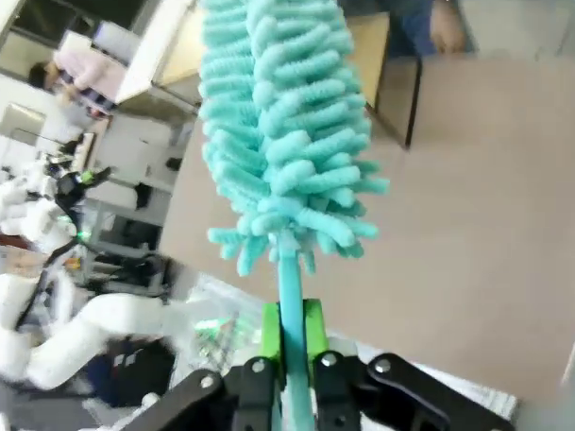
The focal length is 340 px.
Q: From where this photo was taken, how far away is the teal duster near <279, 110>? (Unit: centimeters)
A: 10.7 cm
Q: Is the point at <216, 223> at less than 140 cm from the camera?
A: Yes
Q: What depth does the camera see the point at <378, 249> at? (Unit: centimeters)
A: 63.2 cm
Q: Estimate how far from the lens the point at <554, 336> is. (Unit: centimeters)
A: 39.2 cm
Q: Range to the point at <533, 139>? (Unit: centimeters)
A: 47.2 cm
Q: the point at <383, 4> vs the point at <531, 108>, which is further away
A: The point at <383, 4>
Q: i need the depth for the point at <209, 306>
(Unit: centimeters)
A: 106.2 cm
